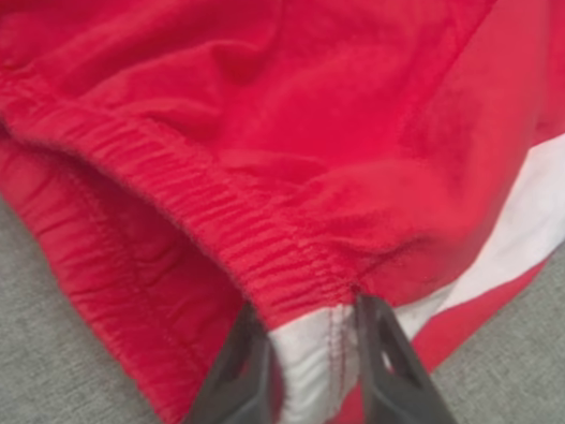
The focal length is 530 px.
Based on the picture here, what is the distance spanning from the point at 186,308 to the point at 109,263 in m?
0.02

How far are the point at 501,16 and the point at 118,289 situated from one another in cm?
15.3

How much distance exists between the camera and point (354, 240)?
0.12 metres

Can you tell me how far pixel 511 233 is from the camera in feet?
0.52

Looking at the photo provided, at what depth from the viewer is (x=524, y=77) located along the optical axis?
164mm

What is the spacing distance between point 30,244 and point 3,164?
0.02 m

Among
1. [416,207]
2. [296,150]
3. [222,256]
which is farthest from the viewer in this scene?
[296,150]

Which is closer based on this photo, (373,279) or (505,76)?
(373,279)

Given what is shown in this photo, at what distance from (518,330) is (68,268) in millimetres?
127

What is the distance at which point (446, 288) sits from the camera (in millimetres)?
142

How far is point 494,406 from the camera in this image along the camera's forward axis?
13.9cm

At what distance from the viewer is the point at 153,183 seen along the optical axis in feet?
0.38

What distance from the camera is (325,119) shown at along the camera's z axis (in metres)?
0.16

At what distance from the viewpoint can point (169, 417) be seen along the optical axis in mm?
112

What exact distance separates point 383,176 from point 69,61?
0.08 meters

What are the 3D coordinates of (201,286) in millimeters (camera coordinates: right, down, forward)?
(-20, 19, 133)

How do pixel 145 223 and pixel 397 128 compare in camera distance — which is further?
pixel 397 128

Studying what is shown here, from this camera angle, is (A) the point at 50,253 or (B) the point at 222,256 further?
(A) the point at 50,253

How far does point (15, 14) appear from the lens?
144 mm

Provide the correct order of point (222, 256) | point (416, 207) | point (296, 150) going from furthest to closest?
point (296, 150), point (416, 207), point (222, 256)

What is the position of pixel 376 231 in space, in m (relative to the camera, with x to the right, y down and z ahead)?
(0.022, 0.005, 0.119)

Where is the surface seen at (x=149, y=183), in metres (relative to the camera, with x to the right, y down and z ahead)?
(-0.028, -0.006, 0.116)

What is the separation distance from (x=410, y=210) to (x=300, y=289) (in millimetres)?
38
